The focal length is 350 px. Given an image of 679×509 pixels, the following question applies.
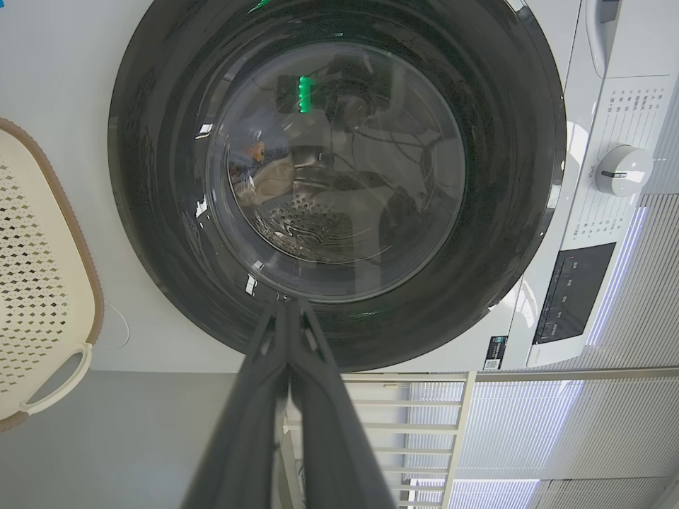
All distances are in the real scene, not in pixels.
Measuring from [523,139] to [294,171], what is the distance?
221 millimetres

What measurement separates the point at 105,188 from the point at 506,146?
0.42 m

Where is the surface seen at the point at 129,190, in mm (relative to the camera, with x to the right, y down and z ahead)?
(-215, -65, 326)

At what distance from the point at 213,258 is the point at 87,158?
18.1cm

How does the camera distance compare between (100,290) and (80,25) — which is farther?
(100,290)

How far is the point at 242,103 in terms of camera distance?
34.2 centimetres

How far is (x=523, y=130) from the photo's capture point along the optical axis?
30.8 cm

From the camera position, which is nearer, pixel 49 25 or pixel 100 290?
pixel 49 25

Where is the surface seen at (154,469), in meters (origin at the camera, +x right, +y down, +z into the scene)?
(-0.407, 0.477, 0.712)

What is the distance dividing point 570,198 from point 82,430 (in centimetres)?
74.3

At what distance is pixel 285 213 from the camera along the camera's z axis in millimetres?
406

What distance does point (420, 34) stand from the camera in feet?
0.97

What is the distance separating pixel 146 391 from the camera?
67.9 centimetres

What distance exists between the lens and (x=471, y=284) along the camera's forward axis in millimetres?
390

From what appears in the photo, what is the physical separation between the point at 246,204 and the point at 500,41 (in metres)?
0.29

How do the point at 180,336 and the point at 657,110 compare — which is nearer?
the point at 657,110

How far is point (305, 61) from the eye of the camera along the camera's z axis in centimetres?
32.3

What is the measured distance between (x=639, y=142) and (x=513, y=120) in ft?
0.46

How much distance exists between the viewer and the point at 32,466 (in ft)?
1.33

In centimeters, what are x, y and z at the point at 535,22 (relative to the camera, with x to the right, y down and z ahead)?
(15.0, -17.7, 27.0)

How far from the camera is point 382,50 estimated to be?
0.32 metres
